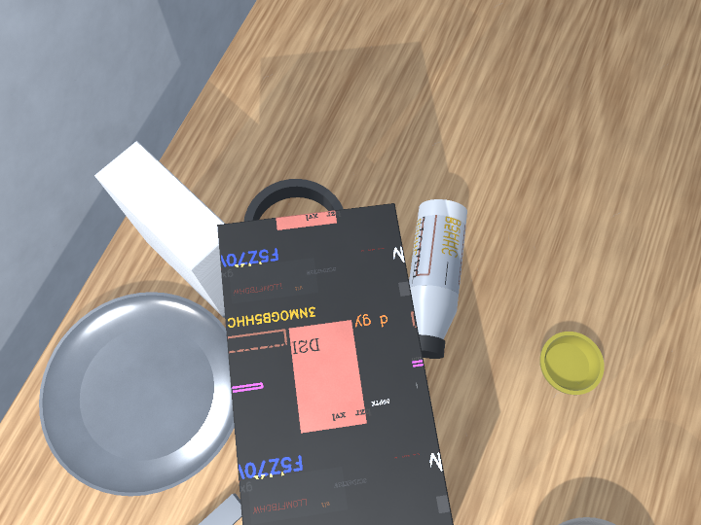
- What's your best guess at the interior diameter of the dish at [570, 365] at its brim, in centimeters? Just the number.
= 5
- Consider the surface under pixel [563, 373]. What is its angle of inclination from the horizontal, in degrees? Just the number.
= 0
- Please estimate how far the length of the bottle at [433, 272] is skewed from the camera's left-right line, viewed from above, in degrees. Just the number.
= 81
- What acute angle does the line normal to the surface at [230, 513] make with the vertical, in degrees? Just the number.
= 0
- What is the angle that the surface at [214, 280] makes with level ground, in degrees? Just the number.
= 90
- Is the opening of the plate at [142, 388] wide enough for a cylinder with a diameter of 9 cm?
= Yes.
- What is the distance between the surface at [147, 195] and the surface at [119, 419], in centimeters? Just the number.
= 20
